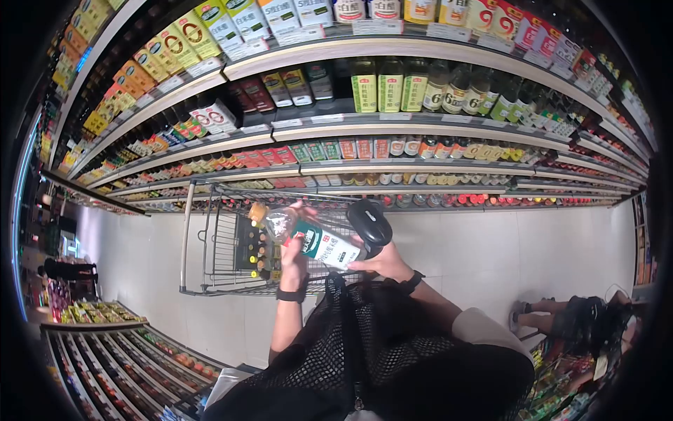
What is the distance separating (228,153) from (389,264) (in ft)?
2.510

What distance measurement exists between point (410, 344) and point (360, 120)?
0.578 m

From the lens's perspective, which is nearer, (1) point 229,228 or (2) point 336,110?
(2) point 336,110

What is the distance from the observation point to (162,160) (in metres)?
0.831

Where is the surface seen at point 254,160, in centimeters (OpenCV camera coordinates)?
(-34.6, -19.8, 87.4)

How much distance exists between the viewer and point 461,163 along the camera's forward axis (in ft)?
2.675

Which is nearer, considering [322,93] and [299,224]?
[299,224]

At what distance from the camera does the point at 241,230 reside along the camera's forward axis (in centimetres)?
96.0

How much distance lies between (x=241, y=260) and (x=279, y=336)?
636 mm

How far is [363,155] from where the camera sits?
0.844m

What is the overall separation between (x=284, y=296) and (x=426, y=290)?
296 mm

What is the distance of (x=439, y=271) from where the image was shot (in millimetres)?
1370

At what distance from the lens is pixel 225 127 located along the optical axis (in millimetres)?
631

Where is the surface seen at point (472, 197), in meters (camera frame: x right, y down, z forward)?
(0.933, -0.060, 1.241)

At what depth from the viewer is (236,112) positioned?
2.052 feet

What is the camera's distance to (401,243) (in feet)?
4.419

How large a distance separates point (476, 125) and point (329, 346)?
28.28 inches

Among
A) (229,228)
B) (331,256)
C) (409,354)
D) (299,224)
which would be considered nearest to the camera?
(409,354)

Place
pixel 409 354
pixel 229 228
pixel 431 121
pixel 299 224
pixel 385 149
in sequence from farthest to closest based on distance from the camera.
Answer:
1. pixel 229 228
2. pixel 385 149
3. pixel 431 121
4. pixel 299 224
5. pixel 409 354

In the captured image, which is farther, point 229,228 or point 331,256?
point 229,228

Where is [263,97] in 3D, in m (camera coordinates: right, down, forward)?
(-0.221, -0.340, 0.588)

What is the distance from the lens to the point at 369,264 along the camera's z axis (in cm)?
42.2

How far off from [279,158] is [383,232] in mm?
614
